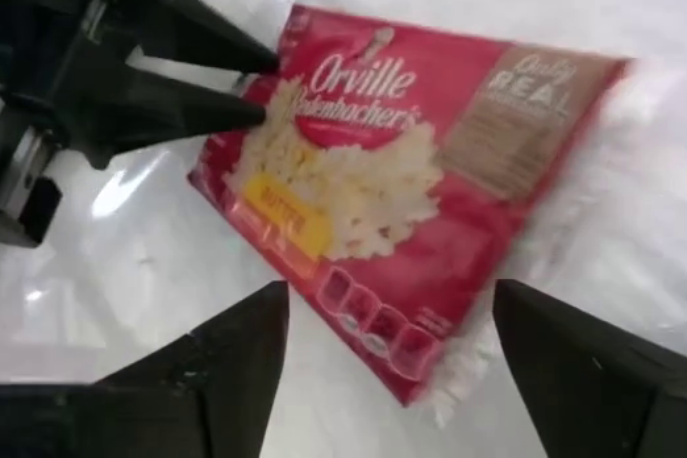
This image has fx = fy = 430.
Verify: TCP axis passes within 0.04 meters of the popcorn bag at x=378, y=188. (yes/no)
yes
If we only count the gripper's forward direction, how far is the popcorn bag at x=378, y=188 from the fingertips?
Counting only the direction the gripper points, the popcorn bag at x=378, y=188 is ahead of the jaw tips by 3.9 centimeters.
